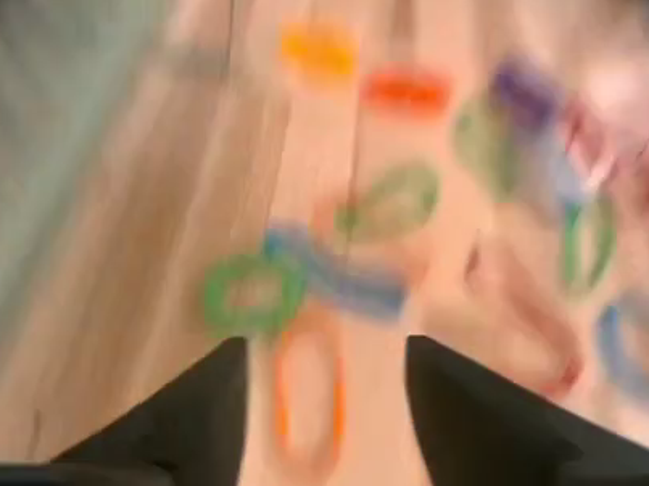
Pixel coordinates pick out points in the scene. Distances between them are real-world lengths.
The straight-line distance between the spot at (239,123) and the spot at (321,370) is 17.0 cm.
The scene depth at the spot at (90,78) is 32.7 cm.
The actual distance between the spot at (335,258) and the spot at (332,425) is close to 9.1 cm.
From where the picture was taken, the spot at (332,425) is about 23.1 cm away.
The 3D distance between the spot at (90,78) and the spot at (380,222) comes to 20.6 cm.
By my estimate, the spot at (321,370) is 24.5 cm from the camera.
